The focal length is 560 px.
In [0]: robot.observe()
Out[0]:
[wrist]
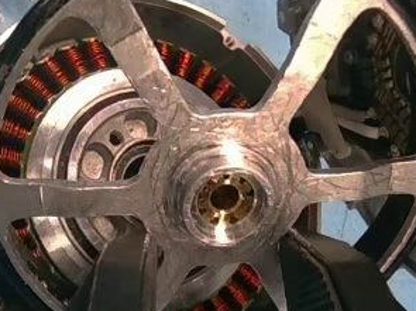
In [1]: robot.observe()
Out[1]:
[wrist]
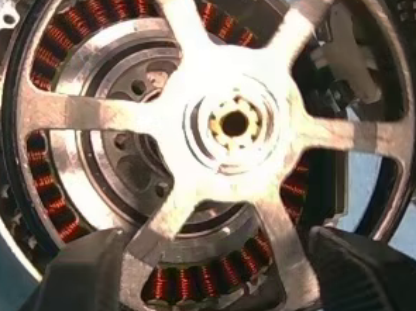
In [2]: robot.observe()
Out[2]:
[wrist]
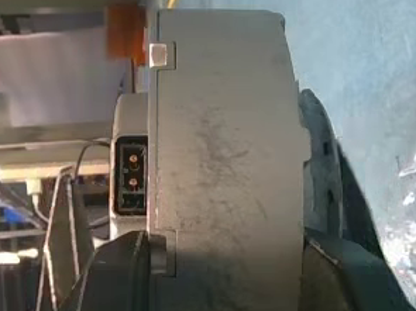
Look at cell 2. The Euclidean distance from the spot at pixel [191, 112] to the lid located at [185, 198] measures 0.6in.
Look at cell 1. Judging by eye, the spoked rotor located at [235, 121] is 3.9in from the camera.
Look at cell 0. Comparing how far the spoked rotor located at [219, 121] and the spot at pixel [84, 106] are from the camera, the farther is the spot at pixel [84, 106].
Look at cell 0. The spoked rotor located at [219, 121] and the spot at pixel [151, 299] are 1.2in apart.
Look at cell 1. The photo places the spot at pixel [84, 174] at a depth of 4.3in.
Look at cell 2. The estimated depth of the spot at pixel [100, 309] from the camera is 2.8in.
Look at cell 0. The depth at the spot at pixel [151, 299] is 3.0in.
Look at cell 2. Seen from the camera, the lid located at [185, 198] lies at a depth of 3.6in.
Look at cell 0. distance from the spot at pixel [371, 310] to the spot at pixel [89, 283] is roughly 1.5in
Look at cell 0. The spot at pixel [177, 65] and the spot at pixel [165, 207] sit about 2.3in from each other.
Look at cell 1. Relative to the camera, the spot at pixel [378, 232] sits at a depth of 4.6in.
